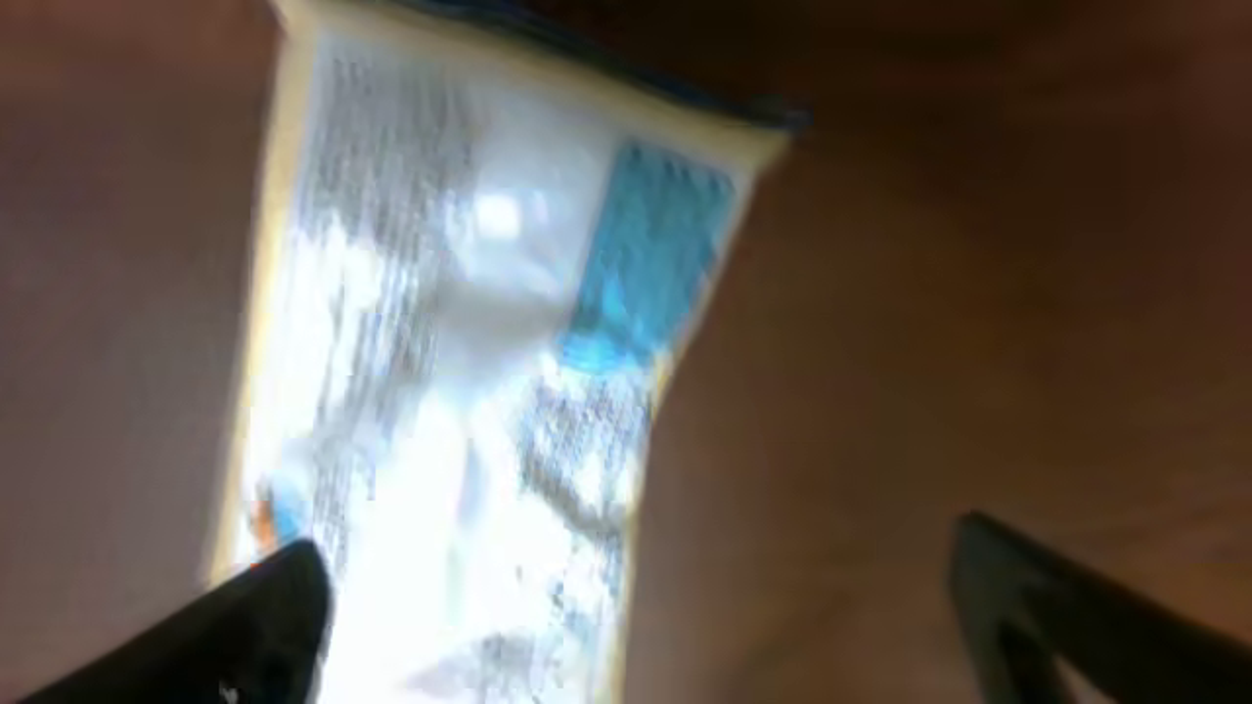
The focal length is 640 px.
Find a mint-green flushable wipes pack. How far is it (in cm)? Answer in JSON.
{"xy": [505, 184], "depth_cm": 18.0}
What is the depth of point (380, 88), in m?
0.169
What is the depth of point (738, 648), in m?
0.239
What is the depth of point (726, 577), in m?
0.229
